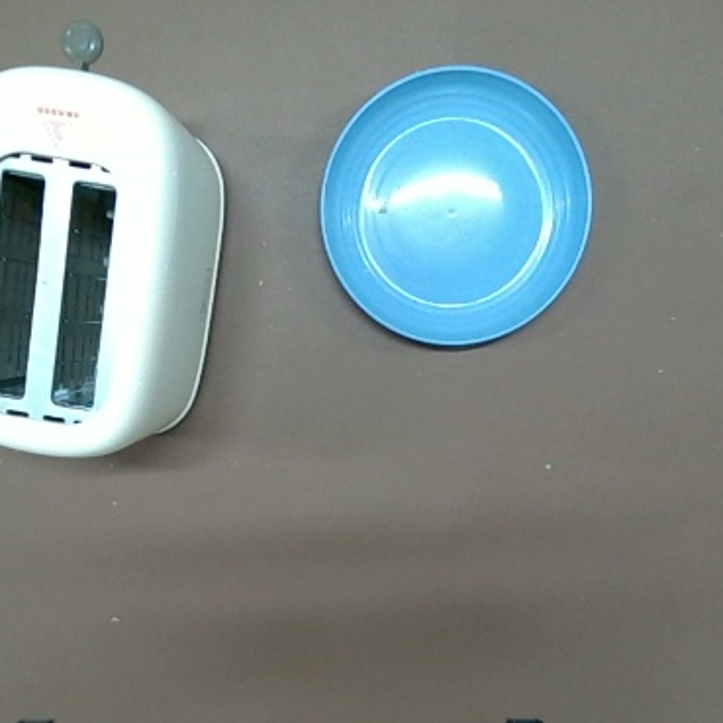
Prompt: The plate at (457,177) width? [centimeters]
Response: ~20 centimeters

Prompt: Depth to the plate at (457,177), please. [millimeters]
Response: ~566 millimeters

